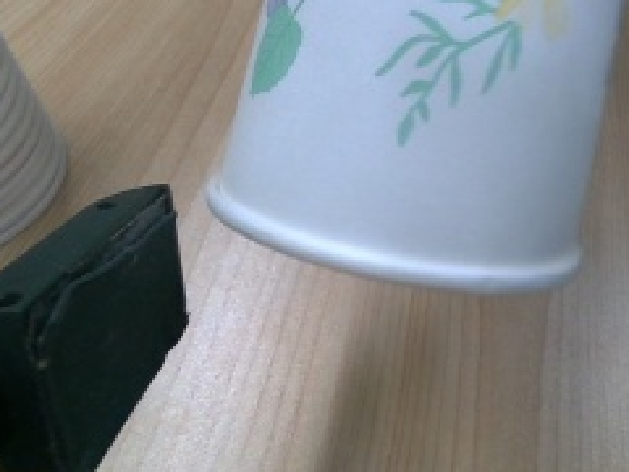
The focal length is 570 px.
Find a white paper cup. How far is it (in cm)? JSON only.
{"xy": [436, 103], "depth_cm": 8.4}
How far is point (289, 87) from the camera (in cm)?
9.0
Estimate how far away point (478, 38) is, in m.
0.083
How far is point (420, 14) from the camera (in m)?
0.082
